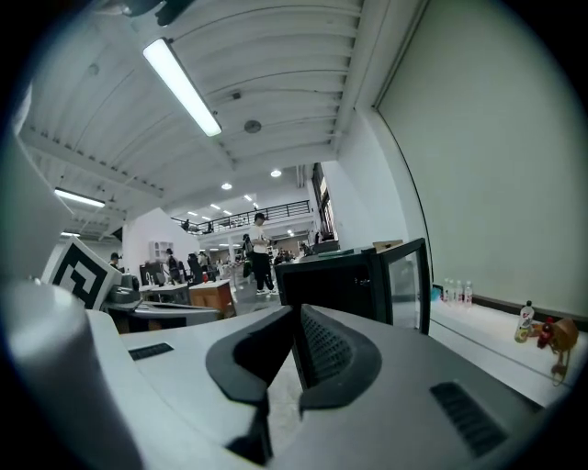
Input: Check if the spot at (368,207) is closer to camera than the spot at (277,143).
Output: yes
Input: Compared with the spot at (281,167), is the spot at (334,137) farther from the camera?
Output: no
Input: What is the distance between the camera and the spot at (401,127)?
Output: approximately 102 cm
